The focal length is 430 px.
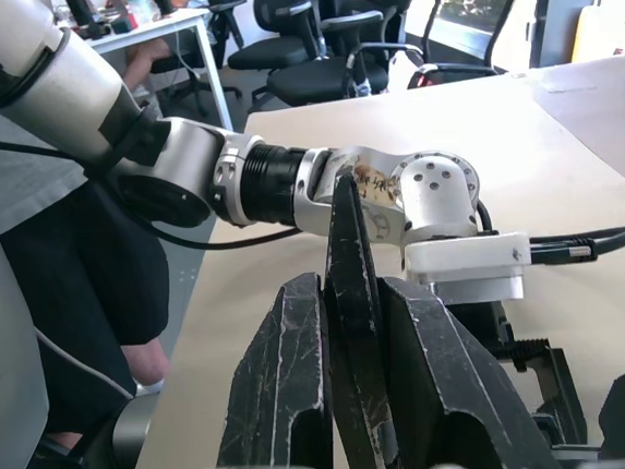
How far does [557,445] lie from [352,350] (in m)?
0.111

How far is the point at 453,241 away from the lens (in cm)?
17.3

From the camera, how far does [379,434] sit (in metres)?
0.088

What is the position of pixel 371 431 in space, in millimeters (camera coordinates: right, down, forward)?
(12, 41, 89)

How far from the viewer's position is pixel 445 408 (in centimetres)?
5.8

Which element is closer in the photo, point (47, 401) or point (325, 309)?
point (325, 309)

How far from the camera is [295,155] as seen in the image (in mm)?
295

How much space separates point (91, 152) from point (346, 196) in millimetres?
234

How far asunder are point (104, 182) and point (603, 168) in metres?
0.435

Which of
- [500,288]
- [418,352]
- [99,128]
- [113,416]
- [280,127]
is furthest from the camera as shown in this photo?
[280,127]

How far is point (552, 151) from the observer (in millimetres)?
440

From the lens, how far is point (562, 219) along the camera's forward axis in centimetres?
35.1

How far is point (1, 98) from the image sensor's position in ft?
0.773

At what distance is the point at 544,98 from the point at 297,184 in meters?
0.435

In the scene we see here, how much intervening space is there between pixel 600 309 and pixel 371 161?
178 millimetres

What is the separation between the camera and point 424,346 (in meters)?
0.067

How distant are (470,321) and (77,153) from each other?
0.253m

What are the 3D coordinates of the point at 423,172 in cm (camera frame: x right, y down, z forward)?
(6.8, -3.8, 26.0)

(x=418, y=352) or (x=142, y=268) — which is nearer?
(x=418, y=352)

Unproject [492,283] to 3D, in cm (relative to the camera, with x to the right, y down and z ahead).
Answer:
(7.5, 2.0, 17.5)

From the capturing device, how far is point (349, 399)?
0.291 feet

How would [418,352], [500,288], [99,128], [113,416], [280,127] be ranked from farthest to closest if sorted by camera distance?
[280,127] → [113,416] → [99,128] → [500,288] → [418,352]

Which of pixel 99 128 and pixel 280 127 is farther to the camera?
pixel 280 127
